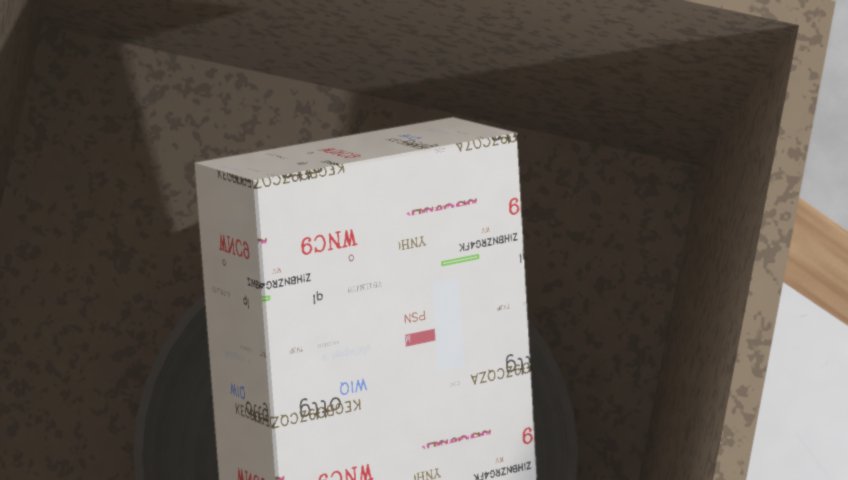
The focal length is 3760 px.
Please determine how far apart the surface at (x=670, y=209) and the surface at (x=779, y=0) are. Report lengths in m. Round it.
0.2 m

Distance, the surface at (x=822, y=106) to the surface at (x=235, y=88), in m? Round it.
0.9 m

which one closer to camera, the surface at (x=246, y=192) or the surface at (x=822, y=106)?
the surface at (x=246, y=192)

At what distance from the camera does the surface at (x=235, y=88) appear, in m? Round it.
1.3 m

The surface at (x=670, y=209) — depth, in m? Round it.
1.3 m

What's the z-distance of the surface at (x=157, y=298) from the camera, in m? Round it.
1.3 m

